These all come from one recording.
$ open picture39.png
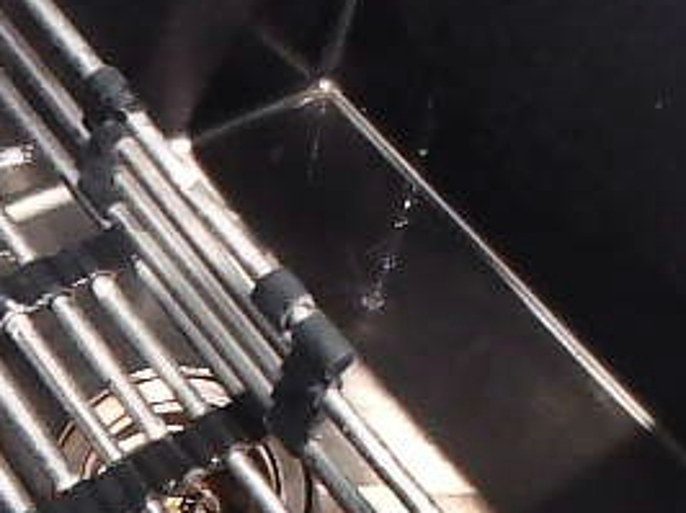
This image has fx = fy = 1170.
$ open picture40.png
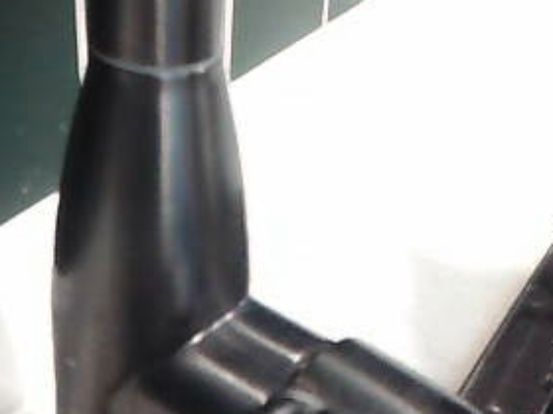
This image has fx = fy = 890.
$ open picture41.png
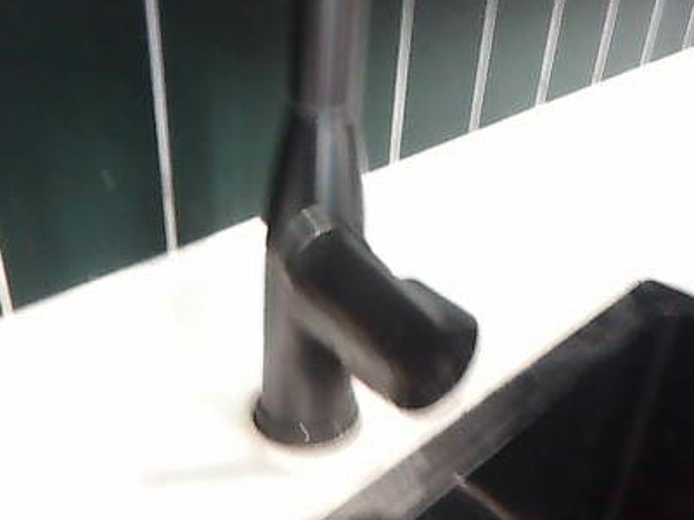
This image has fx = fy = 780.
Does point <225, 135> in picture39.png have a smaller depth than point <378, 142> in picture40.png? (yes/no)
No
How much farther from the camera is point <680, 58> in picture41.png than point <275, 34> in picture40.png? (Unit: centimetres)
34.8 cm
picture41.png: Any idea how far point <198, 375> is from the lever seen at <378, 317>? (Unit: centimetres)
Roughly 14.2 cm
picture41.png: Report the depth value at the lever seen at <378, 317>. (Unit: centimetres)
Roughly 25.8 cm
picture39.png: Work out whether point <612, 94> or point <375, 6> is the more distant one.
Point <375, 6>
